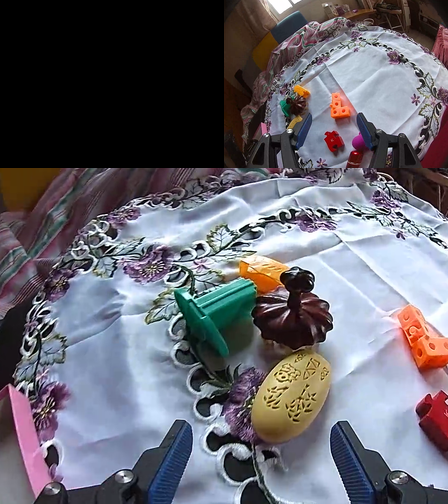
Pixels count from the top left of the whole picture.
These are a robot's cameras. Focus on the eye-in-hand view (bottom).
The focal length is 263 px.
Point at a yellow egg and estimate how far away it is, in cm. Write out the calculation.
Location: (291, 401)
Endpoints: (265, 378), (316, 415)
Apparent size = √((316 − 265)² + (415 − 378)²) = 63 px
Physical size ≈ 4.2 cm
Distance from the camera = focal length × physical size ÷ apparent size = 263 × 4.2 ÷ 63 = 17.5 cm
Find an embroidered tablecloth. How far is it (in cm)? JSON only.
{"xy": [369, 249], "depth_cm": 31.0}
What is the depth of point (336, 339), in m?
0.224
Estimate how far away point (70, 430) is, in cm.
16.6
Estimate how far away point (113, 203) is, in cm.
39.4
